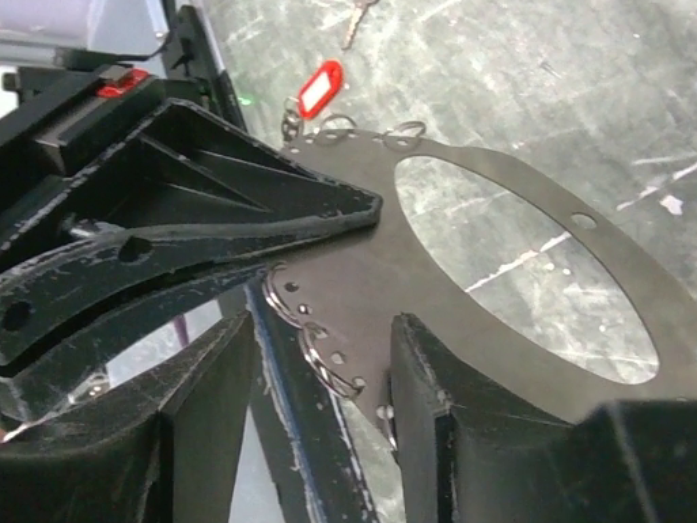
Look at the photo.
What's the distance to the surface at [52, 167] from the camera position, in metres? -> 0.16 metres
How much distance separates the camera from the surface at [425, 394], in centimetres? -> 9 centimetres
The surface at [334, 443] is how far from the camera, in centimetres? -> 42 centimetres
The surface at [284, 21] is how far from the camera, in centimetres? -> 41 centimetres
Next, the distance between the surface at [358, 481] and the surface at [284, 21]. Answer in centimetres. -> 32 centimetres
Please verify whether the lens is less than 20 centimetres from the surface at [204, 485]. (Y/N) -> Y
